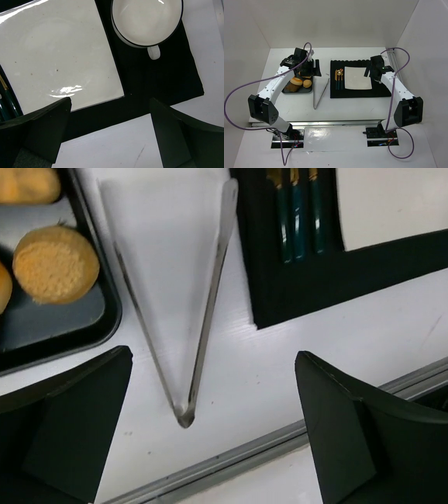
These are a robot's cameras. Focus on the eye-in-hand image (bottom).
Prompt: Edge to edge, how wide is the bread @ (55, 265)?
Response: 6 cm

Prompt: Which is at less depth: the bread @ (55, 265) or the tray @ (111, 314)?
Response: The bread

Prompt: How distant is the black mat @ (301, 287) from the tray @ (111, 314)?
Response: 22 cm

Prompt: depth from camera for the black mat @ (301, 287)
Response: 36 cm

